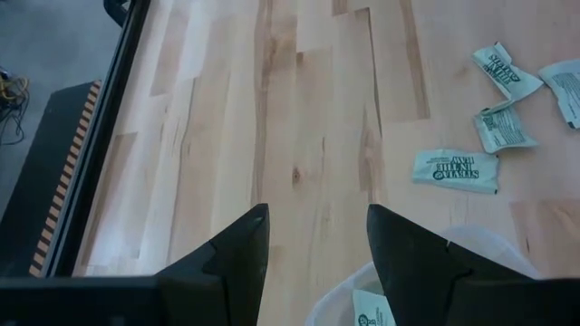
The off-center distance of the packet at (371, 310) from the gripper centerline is 4.3 cm to the right.
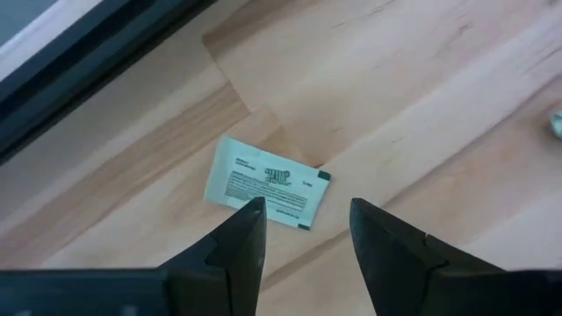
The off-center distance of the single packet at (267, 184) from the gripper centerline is 1.9 cm to the left.
